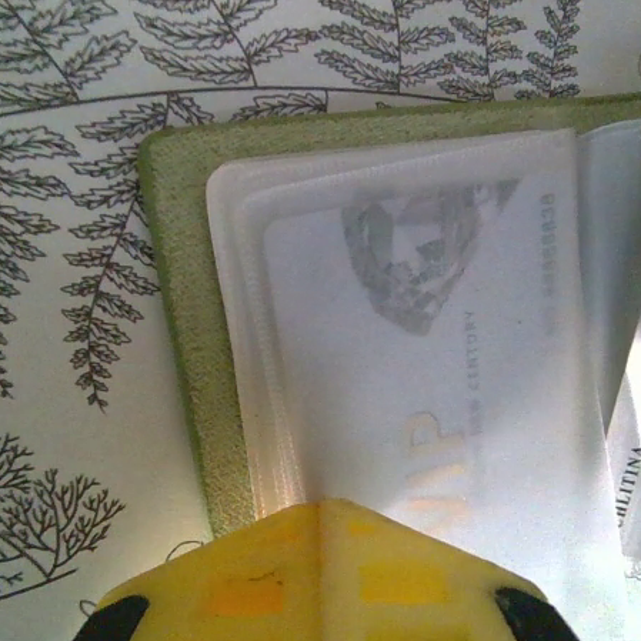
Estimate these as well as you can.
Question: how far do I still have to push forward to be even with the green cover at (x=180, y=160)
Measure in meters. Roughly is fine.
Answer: 0.01 meters

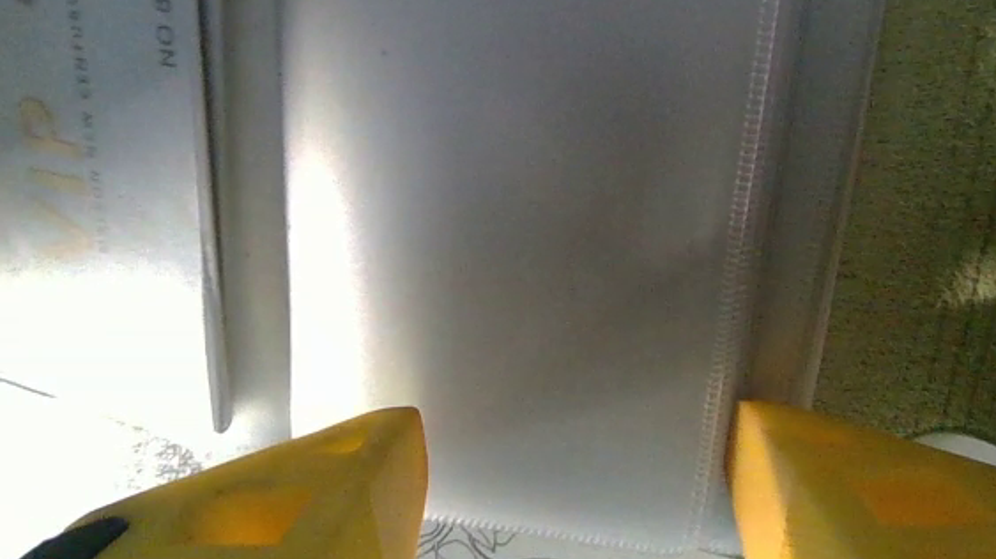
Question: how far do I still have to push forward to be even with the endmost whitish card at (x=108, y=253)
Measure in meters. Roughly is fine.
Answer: 0.02 meters

